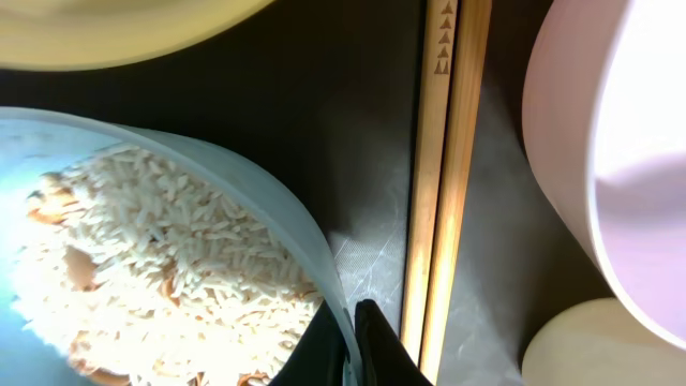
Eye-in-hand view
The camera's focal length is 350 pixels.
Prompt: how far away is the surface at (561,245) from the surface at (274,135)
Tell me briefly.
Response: The distance of the surface at (274,135) from the surface at (561,245) is about 10.3cm.

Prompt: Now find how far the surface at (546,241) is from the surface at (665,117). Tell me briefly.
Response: The distance from the surface at (665,117) to the surface at (546,241) is 5.1cm.

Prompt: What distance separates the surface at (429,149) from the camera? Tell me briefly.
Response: The surface at (429,149) has a depth from the camera of 10.3cm.

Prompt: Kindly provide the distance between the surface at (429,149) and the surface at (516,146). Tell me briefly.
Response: The direct distance between the surface at (429,149) and the surface at (516,146) works out to 2.8cm.

